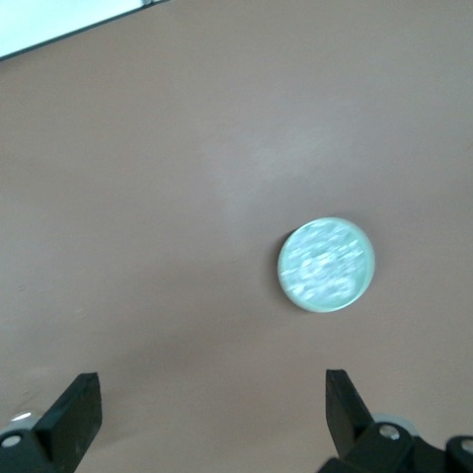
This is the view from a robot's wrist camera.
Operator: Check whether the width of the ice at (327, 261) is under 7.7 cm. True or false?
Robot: False.
